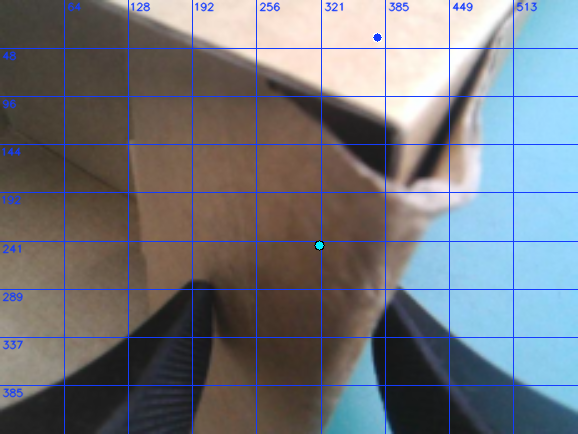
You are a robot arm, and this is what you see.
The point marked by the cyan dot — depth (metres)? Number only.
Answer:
0.084
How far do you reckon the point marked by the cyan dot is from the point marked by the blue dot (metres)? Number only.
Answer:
0.040
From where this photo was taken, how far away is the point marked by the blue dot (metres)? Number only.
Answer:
0.083
